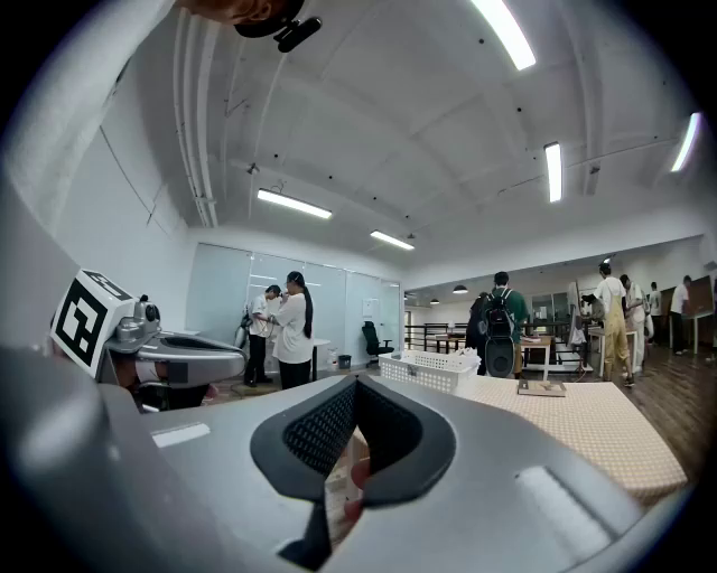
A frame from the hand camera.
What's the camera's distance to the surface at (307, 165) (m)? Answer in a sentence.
The z-distance from the camera to the surface at (307, 165) is 2.39m.

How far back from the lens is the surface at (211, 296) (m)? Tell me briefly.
The surface at (211, 296) appears at a camera distance of 2.35m.

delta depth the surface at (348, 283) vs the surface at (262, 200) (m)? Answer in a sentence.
Relative to the camera, the surface at (348, 283) is deeper than the surface at (262, 200) by 1.06m.

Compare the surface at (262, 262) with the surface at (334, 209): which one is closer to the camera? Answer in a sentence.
Weighing the surface at (262, 262) against the surface at (334, 209) for camera distance, the nearer is the surface at (262, 262).

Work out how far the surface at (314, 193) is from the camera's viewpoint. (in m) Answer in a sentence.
The range from the camera to the surface at (314, 193) is 2.93m.

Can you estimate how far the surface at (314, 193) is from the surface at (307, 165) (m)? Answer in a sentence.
A string stretched from the surface at (307, 165) to the surface at (314, 193) would measure 0.59m.

